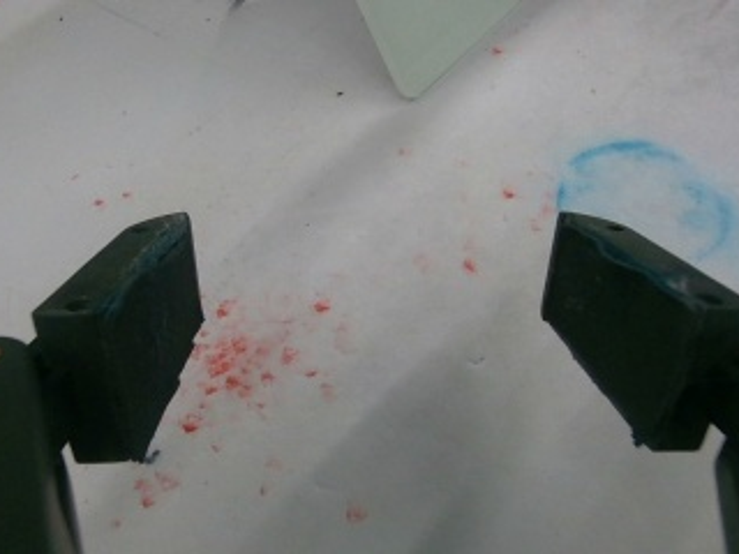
deeper object, the point at 31,460 vs the point at 118,107	the point at 118,107
sensor-to-point at 384,54 distance	17.8 cm
the point at 305,275 observed depth	16.2 cm
the point at 536,105 depth estimate	18.1 cm
